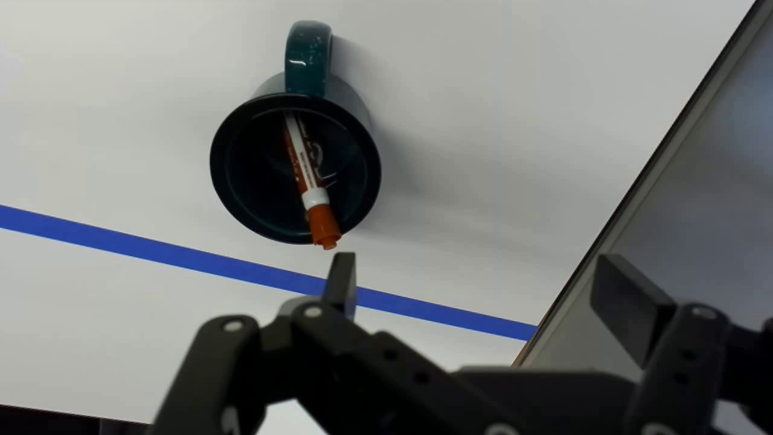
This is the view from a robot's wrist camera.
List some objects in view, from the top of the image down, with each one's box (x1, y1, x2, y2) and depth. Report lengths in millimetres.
dark green mug: [210, 21, 381, 244]; 303 mm
orange marker: [283, 111, 341, 250]; 276 mm

